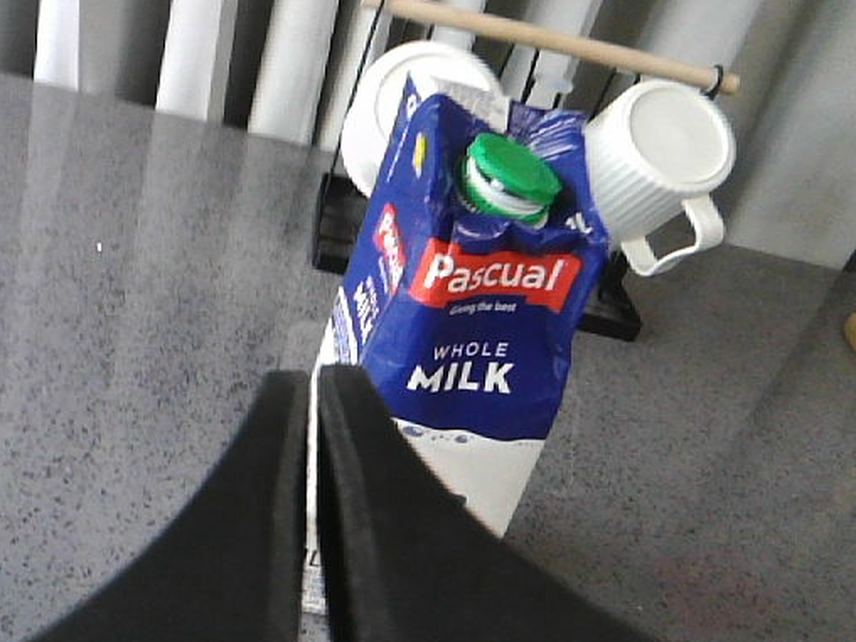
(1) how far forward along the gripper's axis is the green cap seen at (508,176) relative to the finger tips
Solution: 0.133 m
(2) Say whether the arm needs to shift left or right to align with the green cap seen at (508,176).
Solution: right
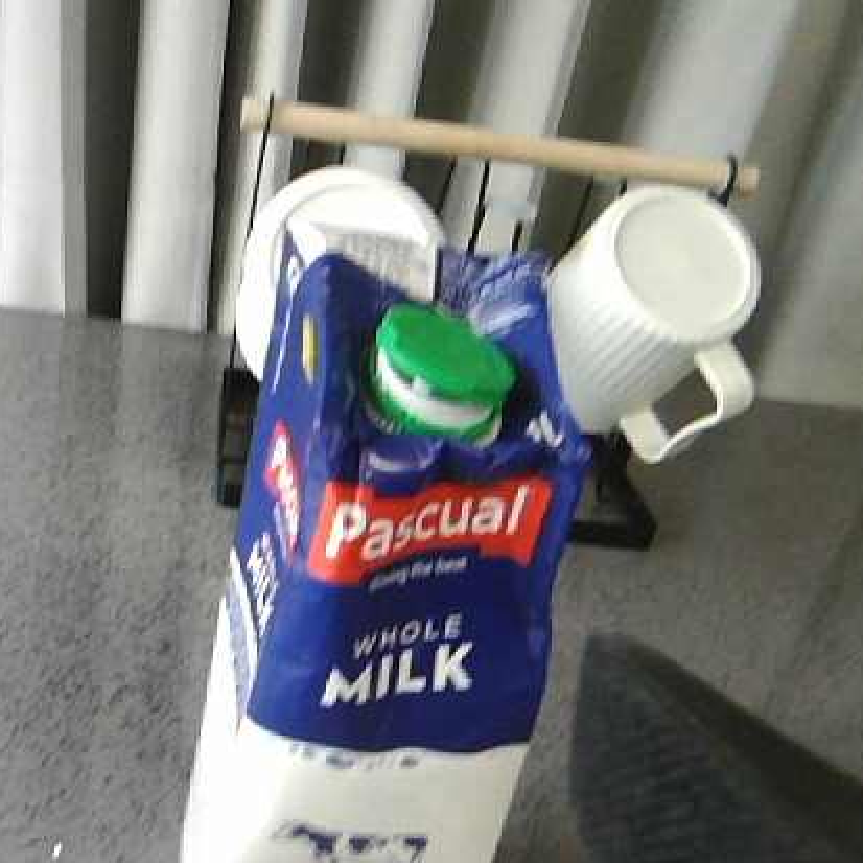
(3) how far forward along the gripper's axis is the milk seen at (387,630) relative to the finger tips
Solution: 0.094 m
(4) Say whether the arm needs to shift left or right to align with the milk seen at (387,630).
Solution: right
